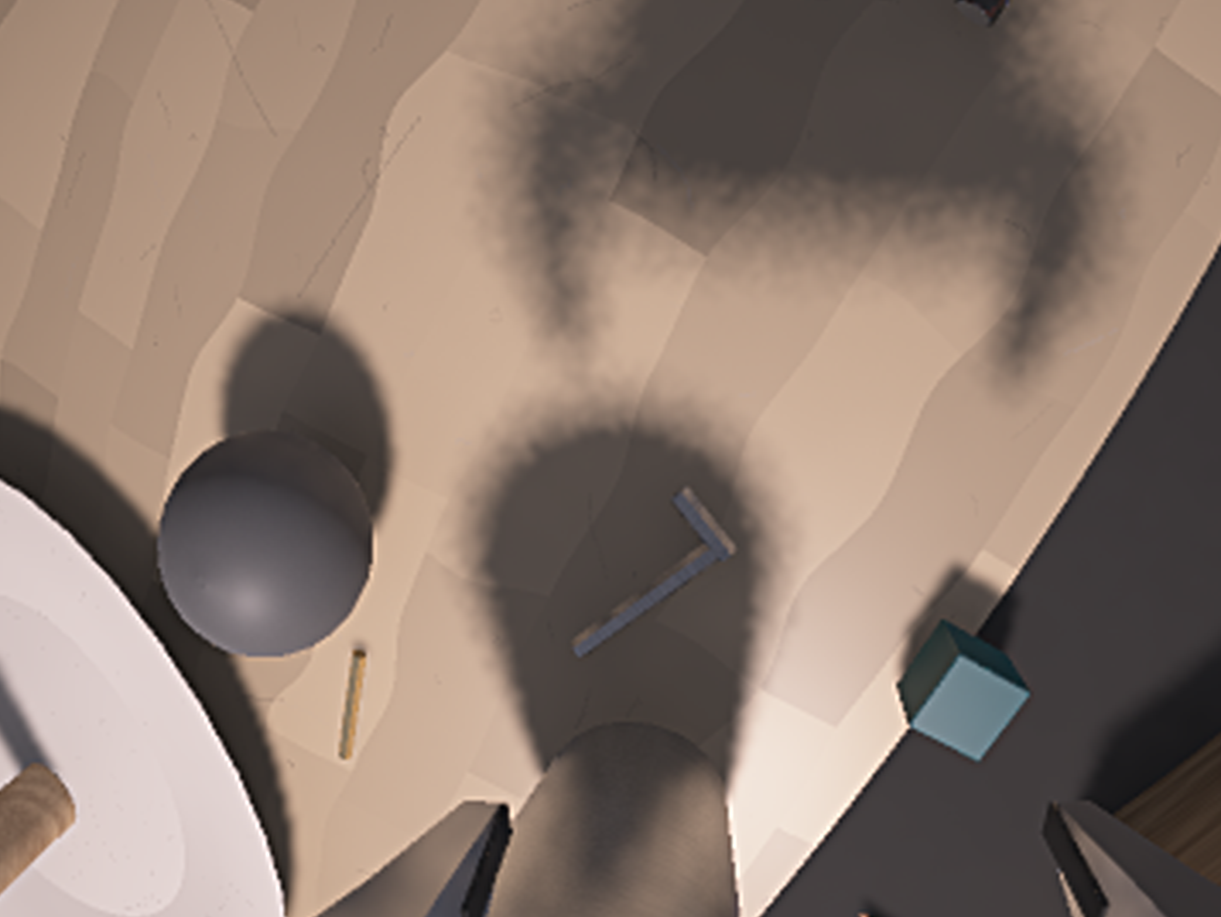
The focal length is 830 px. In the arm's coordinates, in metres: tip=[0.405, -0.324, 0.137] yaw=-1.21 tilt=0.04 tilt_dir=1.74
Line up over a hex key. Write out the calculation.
Hex key: at (668, 579)
Going straight down, the gripper lands at: (777, 617)
Gap right in the picture ≈ -0.028 m
Gap up in the picture ≈ 0.011 m
Picture right, in the arm's axes = (cos(yaw), sin(yaw)) = (cos(-1.21), sin(-1.21)) = (0.353, -0.936)
Picture up, in the arm's axes = (-sin(yaw), cos(yaw)) = (0.936, 0.353)
Move = gap right * picture right + gap up * picture up = -0.028 * (0.353, -0.936) + 0.011 * (0.936, 0.353) = (0.000, 0.030) m
New position = tip + move = (0.405, -0.324) + (0.000, 0.030) = (0.405, -0.294) m
Length of the move = sqrt(0.000^2 + 0.030^2) = 0.030 m
Lined up to begin with (within 0.02 m)? 0.030 >= 0.02, so no
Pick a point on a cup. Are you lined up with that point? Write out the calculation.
Cup: at (617, 908)
Going straight down, the gripper lands at: (777, 617)
Gap right in the picture ≈ -0.029 m
Gap up in the picture ≈ -0.025 m
Picture right, in the arm's axes = (cos(yaw), sin(yaw)) = (cos(-1.21), sin(-1.21)) = (0.353, -0.936)
Picture up, in the arm's axes = (-sin(yaw), cos(yaw)) = (0.936, 0.353)
Move = gap right * picture right + gap up * picture up = -0.029 * (0.353, -0.936) + (-0.025) * (0.936, 0.353) = (-0.034, 0.018) m
New position = tip + move = (0.405, -0.324) + (-0.034, 0.018) = (0.371, -0.306) m
Length of the move = sqrt((-0.034)^2 + 0.018^2) = 0.038 m
Lined up (within 0.02 m)? 0.038 >= 0.02, so no
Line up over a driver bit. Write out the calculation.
Driver bit: at (350, 703)
Going straight down, the gripper lands at: (777, 617)
Gap right in the picture ≈ -0.124 m
Gap up in the picture ≈ -0.032 m
Picture right, in the arm's axes = (cos(yaw), sin(yaw)) = (cos(-1.21), sin(-1.21)) = (0.353, -0.936)
Picture up, in the arm's axes = (-sin(yaw), cos(yaw)) = (0.936, 0.353)
Move = gap right * picture right + gap up * picture up = -0.124 * (0.353, -0.936) + (-0.032) * (0.936, 0.353) = (-0.074, 0.105) m
New position = tip + move = (0.405, -0.324) + (-0.074, 0.105) = (0.331, -0.219) m
Length of the move = sqrt((-0.074)^2 + 0.105^2) = 0.128 m
Lined up to begin with (within 0.02 m)? 0.128 >= 0.02, so no
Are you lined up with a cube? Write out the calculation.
Cube: at (959, 689)
Going straight down, the gripper lands at: (777, 617)
Gap right in the picture ≈ 0.045 m
Gap up in the picture ≈ -0.009 m
Picture right, in the arm's axes = (cos(yaw), sin(yaw)) = (cos(-1.21), sin(-1.21)) = (0.353, -0.936)
Picture up, in the arm's axes = (-sin(yaw), cos(yaw)) = (0.936, 0.353)
Move = gap right * picture right + gap up * picture up = 0.045 * (0.353, -0.936) + (-0.009) * (0.936, 0.353) = (0.007, -0.045) m
New position = tip + move = (0.405, -0.324) + (0.007, -0.045) = (0.412, -0.369) m
Length of the move = sqrt(0.007^2 + (-0.045)^2) = 0.046 m
Lined up (within 0.02 m)? 0.046 >= 0.02, so no
